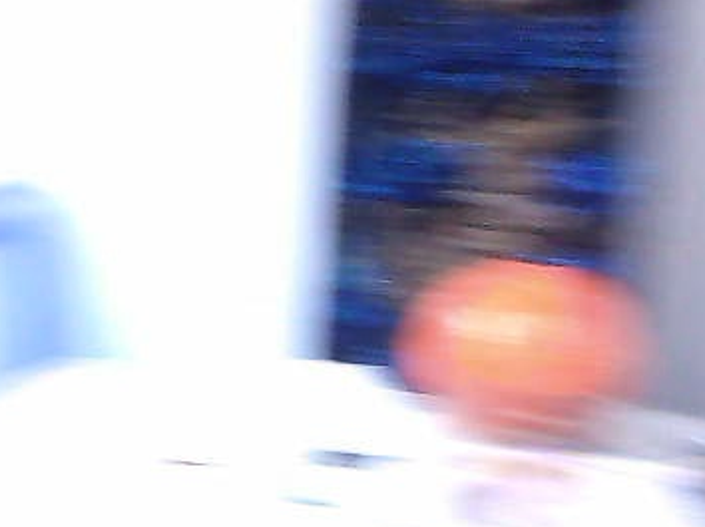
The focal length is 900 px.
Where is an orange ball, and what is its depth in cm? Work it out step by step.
Location: (524, 341)
Opposite edges: (510, 430), (527, 262)
Apparent size = sqrt((527 - 510)^2 + (430 - 262)^2) = 169 px
Real size ≈ 7.0 cm
Distance from the camera = focal length * real size / apparent size = 900 * 7.0 / 169 = 37.3 cm
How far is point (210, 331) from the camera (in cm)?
84.0
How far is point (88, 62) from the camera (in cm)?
81.6
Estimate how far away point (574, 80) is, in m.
0.595
